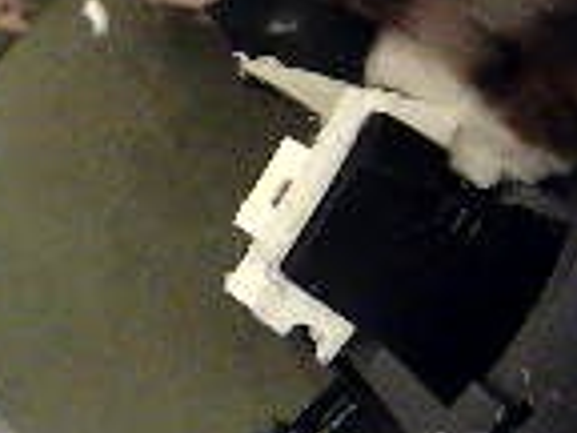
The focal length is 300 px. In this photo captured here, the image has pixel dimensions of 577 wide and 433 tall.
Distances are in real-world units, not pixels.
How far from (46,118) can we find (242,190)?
0.108 m

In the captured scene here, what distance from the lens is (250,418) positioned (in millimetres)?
126

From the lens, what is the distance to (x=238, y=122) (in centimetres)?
10.9

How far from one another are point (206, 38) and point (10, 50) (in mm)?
126

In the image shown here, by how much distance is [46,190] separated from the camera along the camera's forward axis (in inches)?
4.51

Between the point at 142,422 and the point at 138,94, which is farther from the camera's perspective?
the point at 142,422

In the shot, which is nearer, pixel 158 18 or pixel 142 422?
pixel 158 18

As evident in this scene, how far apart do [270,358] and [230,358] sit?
17mm

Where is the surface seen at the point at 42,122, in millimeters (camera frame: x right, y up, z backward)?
(-120, 48, -110)

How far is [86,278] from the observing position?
0.392 feet

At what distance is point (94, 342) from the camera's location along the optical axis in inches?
4.87

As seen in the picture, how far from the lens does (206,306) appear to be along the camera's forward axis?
119 mm

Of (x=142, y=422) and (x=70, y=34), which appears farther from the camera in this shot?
(x=142, y=422)

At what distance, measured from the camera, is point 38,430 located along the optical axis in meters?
0.138

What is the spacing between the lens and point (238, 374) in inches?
4.83

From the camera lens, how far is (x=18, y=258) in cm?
12.0

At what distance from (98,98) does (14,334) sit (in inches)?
6.26

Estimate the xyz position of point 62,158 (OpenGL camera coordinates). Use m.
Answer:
(-0.106, 0.028, -0.112)

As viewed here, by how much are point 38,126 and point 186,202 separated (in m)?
0.093

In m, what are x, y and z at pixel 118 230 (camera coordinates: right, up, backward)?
(-0.074, -0.007, -0.116)

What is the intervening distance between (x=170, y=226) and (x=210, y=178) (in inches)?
1.04
